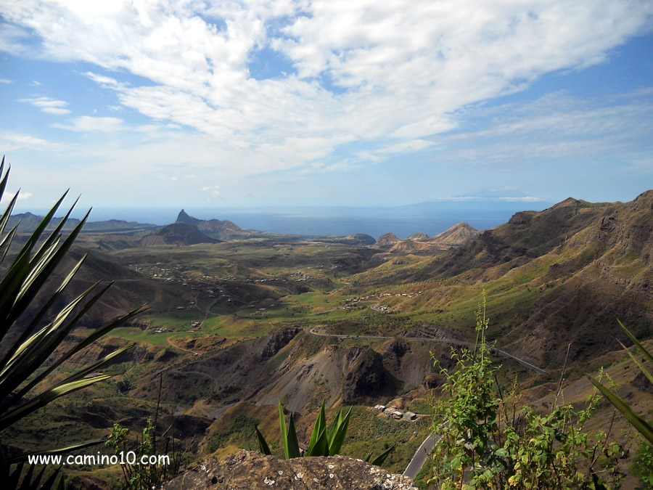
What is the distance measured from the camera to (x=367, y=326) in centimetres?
6338

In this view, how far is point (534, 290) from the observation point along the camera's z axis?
6031cm

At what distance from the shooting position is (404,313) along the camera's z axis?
250 feet

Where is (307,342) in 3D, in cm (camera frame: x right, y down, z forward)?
(-283, 1429, 5612)

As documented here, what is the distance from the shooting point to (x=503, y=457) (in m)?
3.12

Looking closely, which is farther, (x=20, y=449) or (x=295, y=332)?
(x=295, y=332)

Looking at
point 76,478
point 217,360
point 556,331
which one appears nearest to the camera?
point 76,478

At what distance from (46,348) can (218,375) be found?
2300 inches

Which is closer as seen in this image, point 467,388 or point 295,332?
point 467,388

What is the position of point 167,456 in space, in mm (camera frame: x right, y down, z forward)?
(-1595, 2131, 3840)

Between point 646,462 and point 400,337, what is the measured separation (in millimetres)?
50803

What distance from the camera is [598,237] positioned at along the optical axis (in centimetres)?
6569

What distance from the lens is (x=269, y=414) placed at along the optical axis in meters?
39.1

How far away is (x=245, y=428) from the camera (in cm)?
3716

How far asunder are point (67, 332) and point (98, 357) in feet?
233

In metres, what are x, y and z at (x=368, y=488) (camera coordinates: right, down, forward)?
(0.34, 1.97, 3.10)

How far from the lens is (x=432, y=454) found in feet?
11.8

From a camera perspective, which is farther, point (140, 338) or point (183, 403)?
point (140, 338)

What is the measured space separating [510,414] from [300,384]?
31.3 meters

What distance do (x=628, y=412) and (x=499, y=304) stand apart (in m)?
63.8

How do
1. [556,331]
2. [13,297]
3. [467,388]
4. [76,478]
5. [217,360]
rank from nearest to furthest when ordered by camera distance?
[13,297], [467,388], [76,478], [556,331], [217,360]

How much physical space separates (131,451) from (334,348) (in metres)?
45.8

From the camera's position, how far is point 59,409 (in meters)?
34.1
